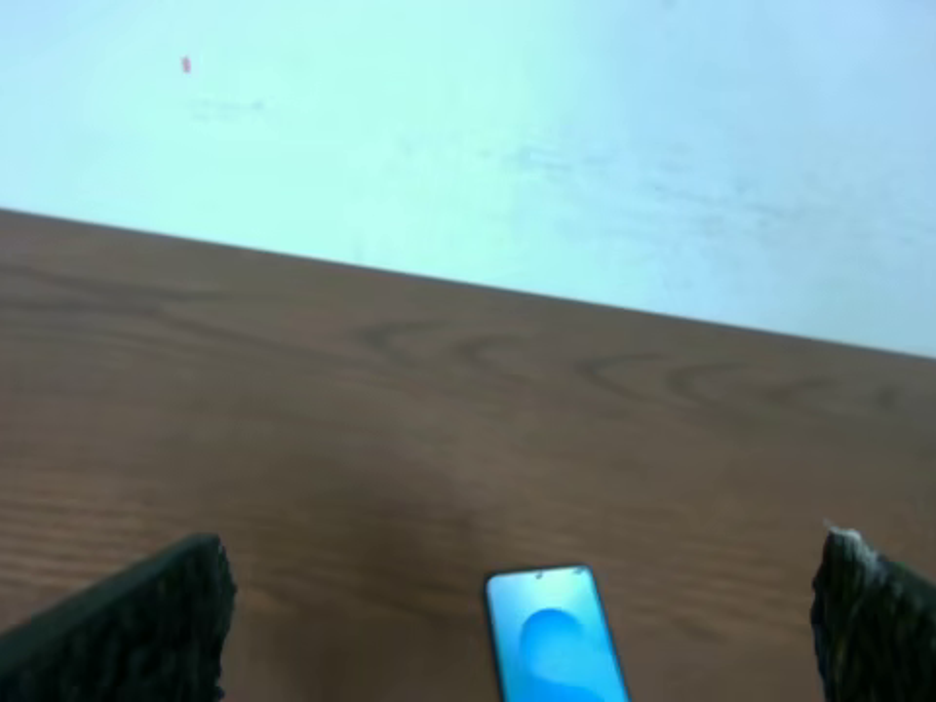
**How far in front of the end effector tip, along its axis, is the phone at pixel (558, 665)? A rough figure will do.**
19 centimeters ahead.

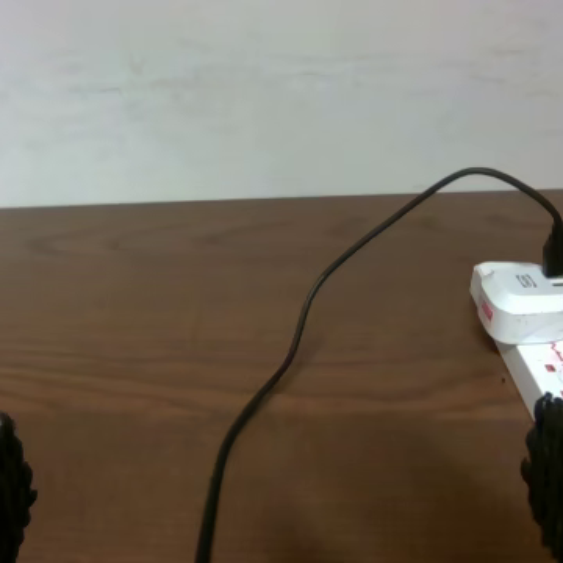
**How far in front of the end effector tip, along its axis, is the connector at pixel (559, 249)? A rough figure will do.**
23 centimeters ahead.

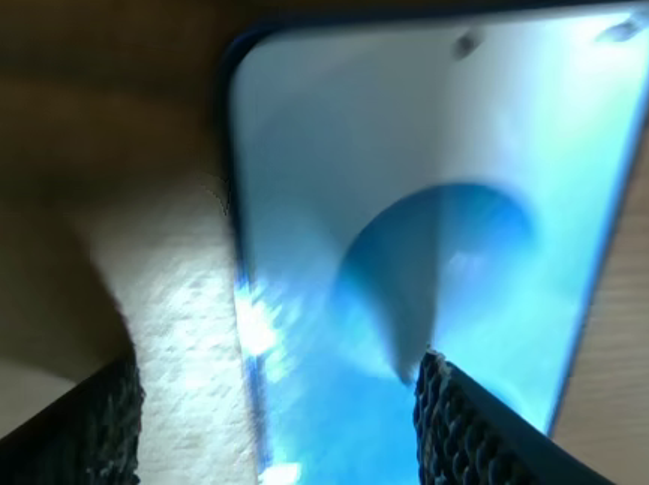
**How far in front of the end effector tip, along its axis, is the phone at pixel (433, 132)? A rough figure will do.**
1 centimeter ahead.

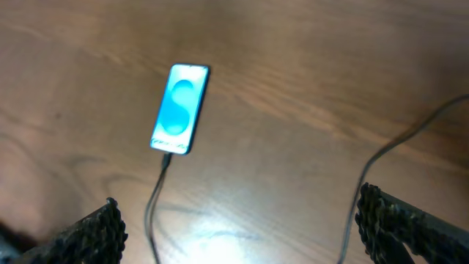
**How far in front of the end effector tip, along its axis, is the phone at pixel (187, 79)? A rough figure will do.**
35 centimeters ahead.

